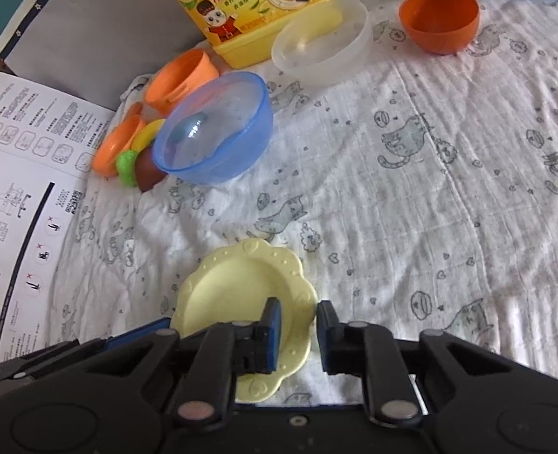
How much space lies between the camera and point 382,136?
22.4 centimetres

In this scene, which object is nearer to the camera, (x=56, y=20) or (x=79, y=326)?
(x=79, y=326)

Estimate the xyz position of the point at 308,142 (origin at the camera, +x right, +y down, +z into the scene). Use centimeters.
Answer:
(2.2, -6.4, 25.5)

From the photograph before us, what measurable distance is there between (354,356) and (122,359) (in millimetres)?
64

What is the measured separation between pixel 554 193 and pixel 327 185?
0.476ft

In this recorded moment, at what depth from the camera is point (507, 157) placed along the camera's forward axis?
0.17m

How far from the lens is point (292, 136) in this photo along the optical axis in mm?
265

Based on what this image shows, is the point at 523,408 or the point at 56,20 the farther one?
the point at 56,20

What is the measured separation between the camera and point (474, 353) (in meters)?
0.07

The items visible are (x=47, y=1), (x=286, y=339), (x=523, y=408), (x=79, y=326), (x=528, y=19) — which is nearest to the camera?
(x=523, y=408)

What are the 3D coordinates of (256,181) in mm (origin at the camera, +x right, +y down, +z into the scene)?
(-18, -34, 263)

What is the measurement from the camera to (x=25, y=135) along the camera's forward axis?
1.606ft

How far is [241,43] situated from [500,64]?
25.8 cm

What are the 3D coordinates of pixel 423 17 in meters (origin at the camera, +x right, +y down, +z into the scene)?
(0.119, -0.177, 0.234)

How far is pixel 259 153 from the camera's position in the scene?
254mm

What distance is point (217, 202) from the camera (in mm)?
273

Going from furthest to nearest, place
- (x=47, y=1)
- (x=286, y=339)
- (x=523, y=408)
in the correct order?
(x=47, y=1)
(x=286, y=339)
(x=523, y=408)

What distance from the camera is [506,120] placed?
180mm

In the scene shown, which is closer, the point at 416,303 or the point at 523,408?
the point at 523,408

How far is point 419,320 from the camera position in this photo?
158mm

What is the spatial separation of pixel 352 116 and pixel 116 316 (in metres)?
0.26

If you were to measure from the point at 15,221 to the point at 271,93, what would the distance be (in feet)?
1.42

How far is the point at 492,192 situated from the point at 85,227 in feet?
1.42
